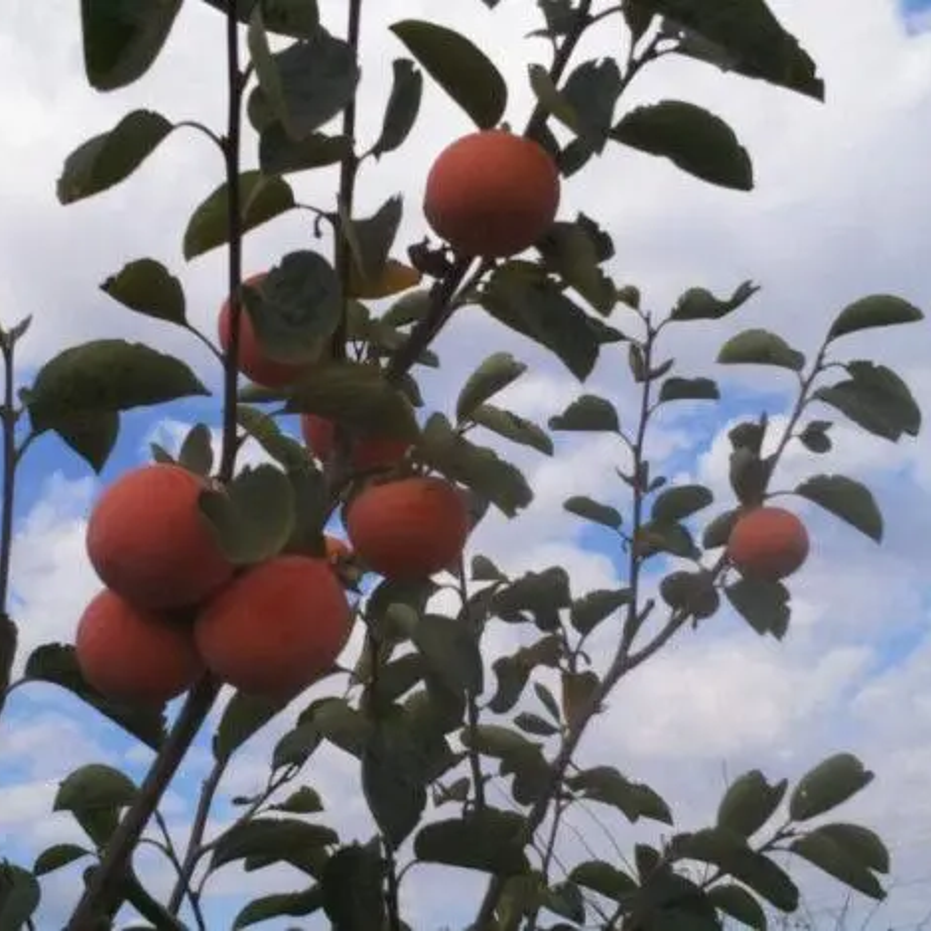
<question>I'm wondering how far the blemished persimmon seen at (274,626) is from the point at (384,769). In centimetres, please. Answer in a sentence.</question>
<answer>The vector from the point at (384,769) to the blemished persimmon seen at (274,626) has a length of 27 centimetres.</answer>
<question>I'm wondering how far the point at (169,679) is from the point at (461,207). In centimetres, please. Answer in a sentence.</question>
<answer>The vector from the point at (461,207) to the point at (169,679) has a length of 25 centimetres.</answer>
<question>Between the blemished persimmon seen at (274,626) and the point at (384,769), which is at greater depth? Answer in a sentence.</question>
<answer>Between the blemished persimmon seen at (274,626) and the point at (384,769), the more distant from the lens is the point at (384,769).</answer>
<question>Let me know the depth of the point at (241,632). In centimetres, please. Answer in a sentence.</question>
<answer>From where the picture was taken, the point at (241,632) is about 93 centimetres away.</answer>
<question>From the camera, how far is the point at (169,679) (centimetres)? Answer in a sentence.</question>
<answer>Judging by eye, the point at (169,679) is 97 centimetres from the camera.</answer>
